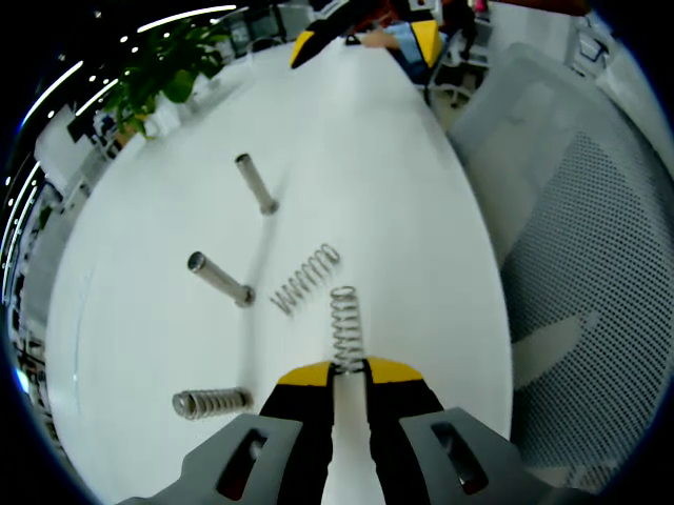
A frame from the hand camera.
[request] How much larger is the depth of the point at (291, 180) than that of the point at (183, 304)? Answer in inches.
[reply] 1.9 inches
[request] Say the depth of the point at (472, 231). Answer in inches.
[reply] 6.0 inches
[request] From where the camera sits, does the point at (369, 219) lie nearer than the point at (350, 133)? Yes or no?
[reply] yes
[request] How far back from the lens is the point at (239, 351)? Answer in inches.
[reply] 5.1 inches
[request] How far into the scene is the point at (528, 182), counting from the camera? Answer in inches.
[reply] 5.5 inches
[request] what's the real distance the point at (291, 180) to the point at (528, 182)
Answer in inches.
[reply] 8.6 inches
